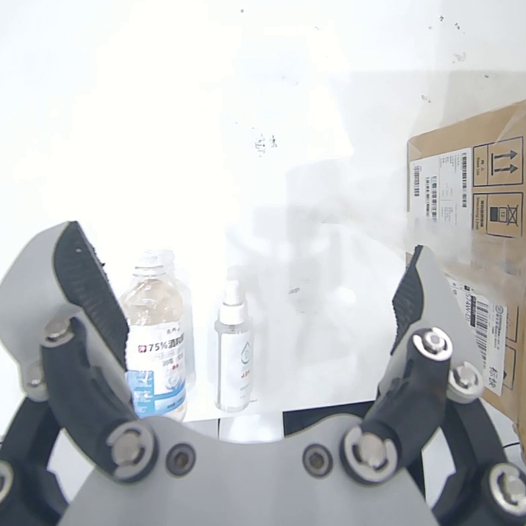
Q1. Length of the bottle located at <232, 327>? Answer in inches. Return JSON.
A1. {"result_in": 5.5}

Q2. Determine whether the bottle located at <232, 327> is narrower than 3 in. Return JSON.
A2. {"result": true}

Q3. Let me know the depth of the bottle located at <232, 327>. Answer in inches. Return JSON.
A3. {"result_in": 13.2}

